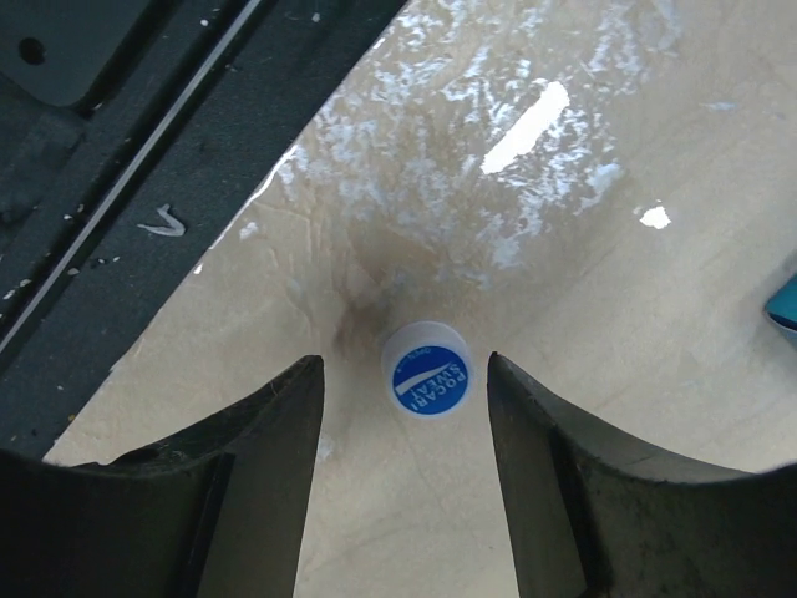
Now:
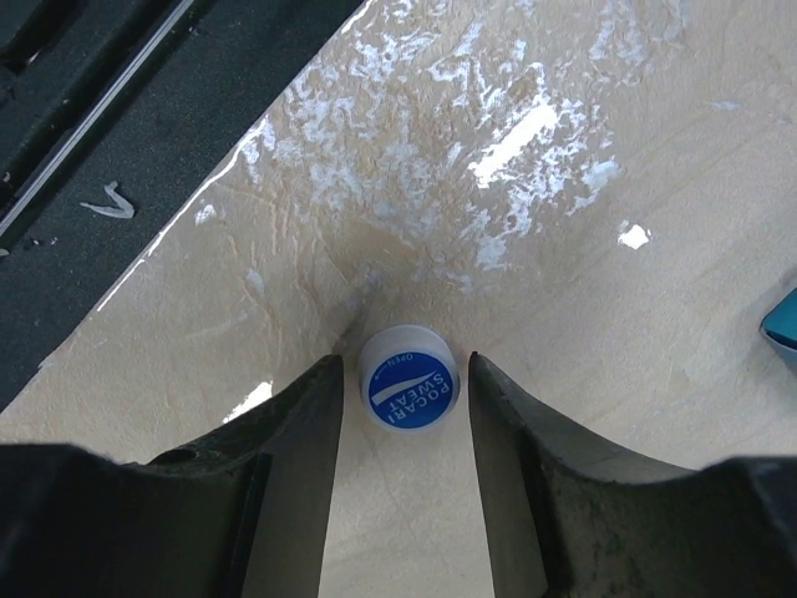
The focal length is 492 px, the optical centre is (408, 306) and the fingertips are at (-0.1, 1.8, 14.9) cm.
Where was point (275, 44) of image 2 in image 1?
[303, 74]
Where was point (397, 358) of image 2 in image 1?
[416, 352]
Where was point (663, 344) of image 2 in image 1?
[670, 330]
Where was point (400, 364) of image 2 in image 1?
[419, 357]
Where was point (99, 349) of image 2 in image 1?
[160, 353]
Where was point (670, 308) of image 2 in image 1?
[675, 296]
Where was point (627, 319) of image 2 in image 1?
[634, 308]
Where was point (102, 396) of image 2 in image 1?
[165, 394]
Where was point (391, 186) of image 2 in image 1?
[412, 197]
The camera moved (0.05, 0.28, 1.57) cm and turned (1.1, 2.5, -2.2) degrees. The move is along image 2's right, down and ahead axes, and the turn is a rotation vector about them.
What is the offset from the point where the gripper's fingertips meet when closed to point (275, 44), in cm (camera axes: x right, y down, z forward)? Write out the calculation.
Match in image 1: (303, 74)
Lens distortion: small
Corrected for the turn = (303, 74) rotated by (-1.1, -2.5, 2.2) degrees = (290, 79)
Shift in y = 79 - 44 = 35 px
Pixels from centre = 79 - 306 = -227 px
Depth = (focal length × move down - pixels from centre × move ahead) / shift = (492 × 0.28 - (-227) × 1.57) / 35 = (137.76 - (-356.39)) / 35 = 494.15 / 35 = 14.1 cm
Right of the camera = (x - centre x) × depth / focal length = (275 - 408) × 14.1 / 492 = -3.8 cm
Down from the camera = (y - centre y) × depth / focal length = (44 - 306) × 14.1 / 492 = -7.5 cm
From the fingertips = (right, down, depth) - fingertips = (-3.8, -7.5, 14.1) - (-0.1, 1.8, 14.9) = (-3.7, -9.3, -0.8) cm
Between the fingers? no
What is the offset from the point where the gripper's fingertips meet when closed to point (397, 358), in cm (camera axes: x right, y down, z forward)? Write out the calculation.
Match in image 1: (416, 352)
Lens distortion: small
Corrected for the turn = (416, 352) rotated by (-1.1, -2.5, 2.2) degrees = (393, 361)
Shift in x = 393 - 397 = -4 px, too small to triangulate
Depth ≈ 13.5 cm
Right of the camera = (x - centre x) × depth / focal length = (397 - 408) × 13.5 / 492 = -0.3 cm
Down from the camera = (y - centre y) × depth / focal length = (358 - 306) × 13.5 / 492 = 1.4 cm
From the fingertips = (right, down, depth) - fingertips = (-0.3, 1.4, 13.5) - (-0.1, 1.8, 14.9) = (-0.2, -0.4, -1.4) cm
Between the fingers? maybe
